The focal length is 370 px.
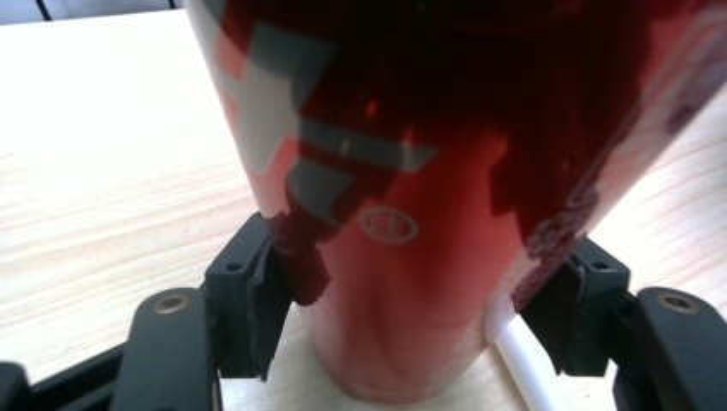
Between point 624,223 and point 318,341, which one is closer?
point 318,341

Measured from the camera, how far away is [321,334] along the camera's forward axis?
83 millimetres

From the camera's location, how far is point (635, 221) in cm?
17.2

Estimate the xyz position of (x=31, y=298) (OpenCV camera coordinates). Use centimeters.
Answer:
(-11.2, 3.2, 12.5)

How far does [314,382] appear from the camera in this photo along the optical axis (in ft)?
0.387

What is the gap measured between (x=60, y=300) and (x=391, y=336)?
12.3 cm

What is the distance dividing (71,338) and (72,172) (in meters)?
0.076

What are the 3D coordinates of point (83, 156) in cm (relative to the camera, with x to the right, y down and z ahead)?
(-12.5, -2.2, 16.4)

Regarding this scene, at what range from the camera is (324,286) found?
0.065m

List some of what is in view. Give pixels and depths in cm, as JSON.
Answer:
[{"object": "red can", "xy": [403, 257], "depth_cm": 5.2}]

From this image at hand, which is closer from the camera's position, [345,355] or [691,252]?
[345,355]

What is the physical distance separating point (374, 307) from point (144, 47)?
0.232 meters

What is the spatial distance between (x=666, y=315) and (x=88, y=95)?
9.50 inches

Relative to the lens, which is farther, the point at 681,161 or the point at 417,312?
the point at 681,161

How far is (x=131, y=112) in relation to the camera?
184 millimetres

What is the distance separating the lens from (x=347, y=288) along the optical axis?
6.1 cm

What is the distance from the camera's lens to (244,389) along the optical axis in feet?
0.376

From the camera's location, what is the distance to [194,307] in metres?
0.063
